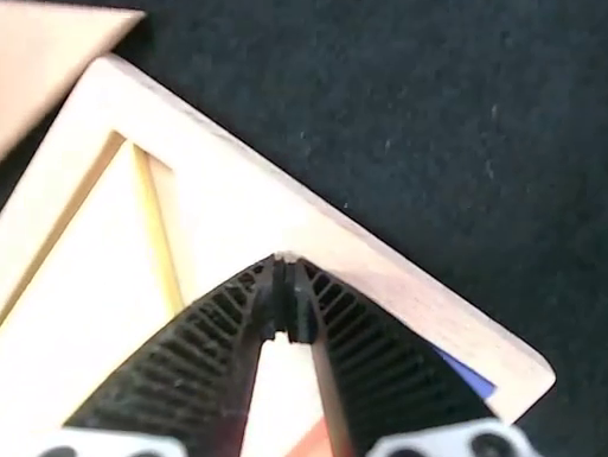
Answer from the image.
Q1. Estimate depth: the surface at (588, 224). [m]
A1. 0.121 m.

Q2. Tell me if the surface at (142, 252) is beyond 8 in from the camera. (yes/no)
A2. No.

